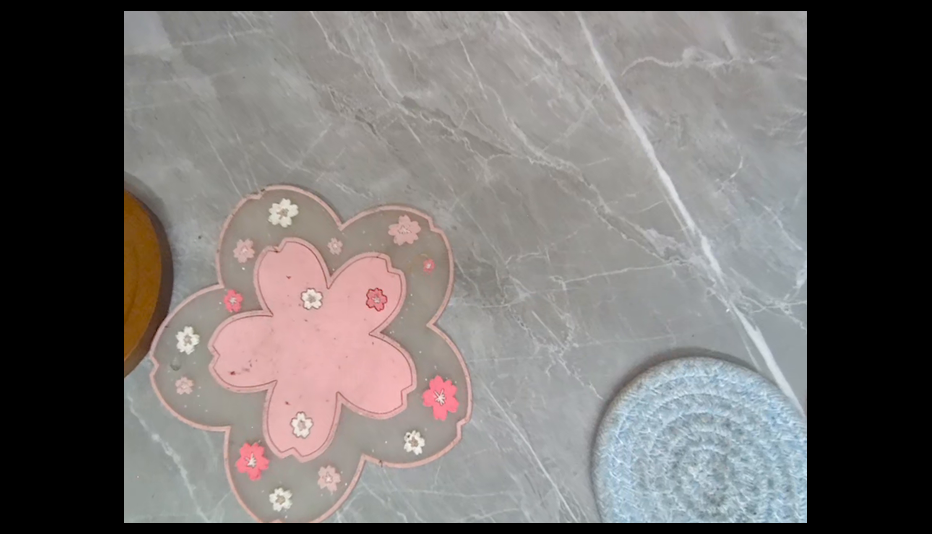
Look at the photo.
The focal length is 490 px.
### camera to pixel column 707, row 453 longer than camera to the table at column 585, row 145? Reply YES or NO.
NO

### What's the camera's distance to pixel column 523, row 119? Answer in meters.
Close to 0.27 meters.

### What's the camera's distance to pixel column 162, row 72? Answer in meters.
It's roughly 0.27 meters from the lens.

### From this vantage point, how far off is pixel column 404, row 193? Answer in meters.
0.26 meters from the camera.

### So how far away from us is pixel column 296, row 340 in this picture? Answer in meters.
Roughly 0.23 meters.

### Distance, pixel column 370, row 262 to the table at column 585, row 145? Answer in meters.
About 0.13 meters, straight-line.

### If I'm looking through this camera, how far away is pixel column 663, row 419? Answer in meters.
Estimated at 0.23 meters.

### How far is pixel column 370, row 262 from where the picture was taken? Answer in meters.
Roughly 0.24 meters.

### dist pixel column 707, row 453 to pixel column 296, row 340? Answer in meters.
Approximately 0.20 meters.

